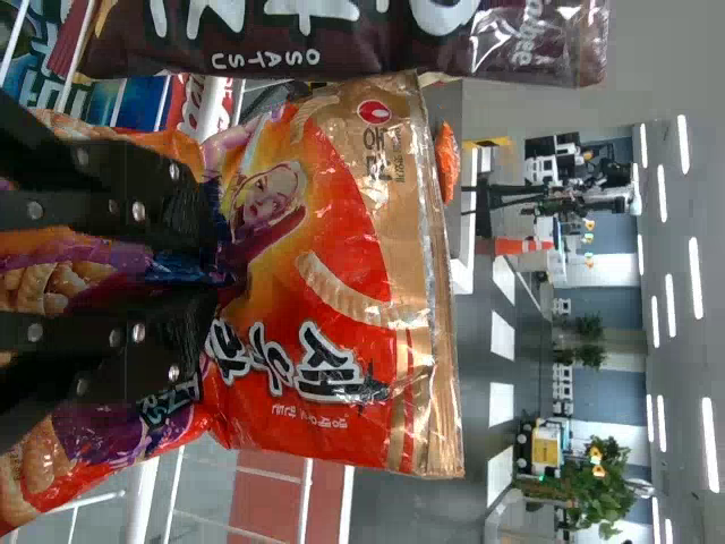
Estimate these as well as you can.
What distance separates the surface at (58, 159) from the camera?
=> 11.0 cm
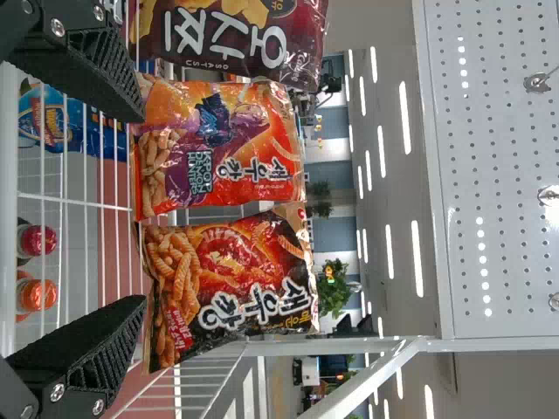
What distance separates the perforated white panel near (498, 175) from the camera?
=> 42.9 cm
